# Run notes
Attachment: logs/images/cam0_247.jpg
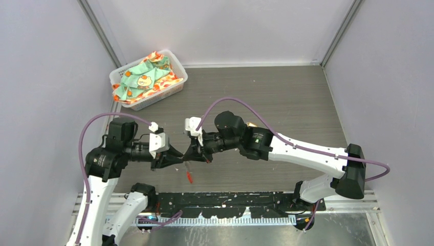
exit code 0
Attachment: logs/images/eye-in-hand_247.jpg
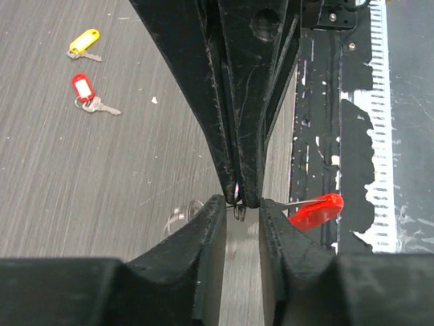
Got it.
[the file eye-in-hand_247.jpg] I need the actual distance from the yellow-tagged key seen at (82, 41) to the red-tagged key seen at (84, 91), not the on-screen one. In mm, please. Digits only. 86
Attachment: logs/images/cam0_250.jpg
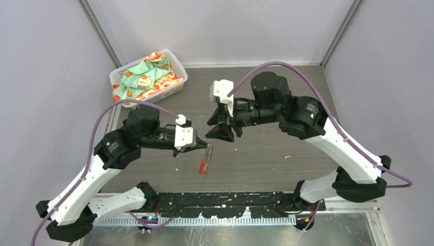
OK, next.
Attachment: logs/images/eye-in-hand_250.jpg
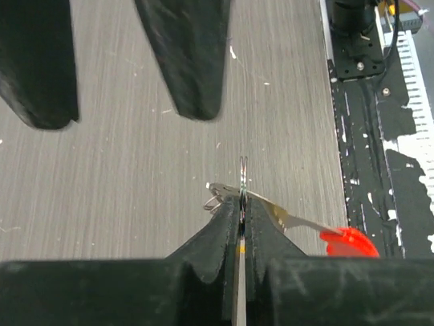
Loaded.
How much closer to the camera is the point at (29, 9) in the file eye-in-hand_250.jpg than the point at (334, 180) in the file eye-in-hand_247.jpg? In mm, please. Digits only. 342
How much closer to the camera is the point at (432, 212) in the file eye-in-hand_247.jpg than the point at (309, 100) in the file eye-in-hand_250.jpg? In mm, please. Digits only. 117
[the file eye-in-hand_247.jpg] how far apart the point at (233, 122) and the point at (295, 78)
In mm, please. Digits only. 386
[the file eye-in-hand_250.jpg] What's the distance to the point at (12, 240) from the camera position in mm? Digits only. 587
